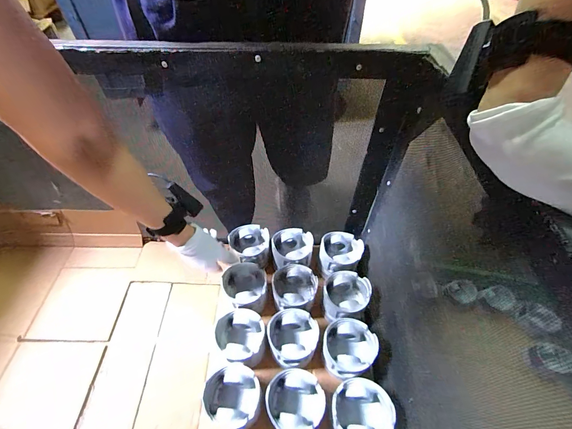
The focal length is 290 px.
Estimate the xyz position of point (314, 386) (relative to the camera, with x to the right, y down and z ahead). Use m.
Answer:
(0.047, 0.290, 0.473)

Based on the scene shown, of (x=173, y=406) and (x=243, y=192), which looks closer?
(x=173, y=406)

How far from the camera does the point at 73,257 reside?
69.2 centimetres

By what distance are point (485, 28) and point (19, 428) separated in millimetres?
843

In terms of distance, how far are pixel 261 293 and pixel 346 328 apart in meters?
0.178

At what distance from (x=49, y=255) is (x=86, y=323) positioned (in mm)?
216

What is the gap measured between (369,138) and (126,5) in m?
0.414

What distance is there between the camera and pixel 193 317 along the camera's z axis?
616 millimetres

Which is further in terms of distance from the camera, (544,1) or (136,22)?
(136,22)

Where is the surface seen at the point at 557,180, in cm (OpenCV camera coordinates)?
(18.8, -2.3, 20.3)

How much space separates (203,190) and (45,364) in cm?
47.9

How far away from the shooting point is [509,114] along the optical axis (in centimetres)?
21.5

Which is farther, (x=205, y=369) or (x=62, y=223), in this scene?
(x=62, y=223)

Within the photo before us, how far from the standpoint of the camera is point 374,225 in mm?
610

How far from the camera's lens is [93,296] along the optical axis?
0.646 m

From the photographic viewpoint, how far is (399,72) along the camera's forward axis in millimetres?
431

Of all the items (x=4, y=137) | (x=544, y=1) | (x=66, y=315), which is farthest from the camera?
(x=4, y=137)

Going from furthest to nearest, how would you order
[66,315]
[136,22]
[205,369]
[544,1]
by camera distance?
[66,315] > [205,369] > [136,22] > [544,1]

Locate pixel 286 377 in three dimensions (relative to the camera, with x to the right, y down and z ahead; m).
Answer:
(0.000, 0.278, 0.475)

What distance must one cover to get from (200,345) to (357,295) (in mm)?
344

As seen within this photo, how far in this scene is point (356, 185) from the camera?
0.597m

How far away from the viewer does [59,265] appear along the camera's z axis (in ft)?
2.205

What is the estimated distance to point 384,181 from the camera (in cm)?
55.9
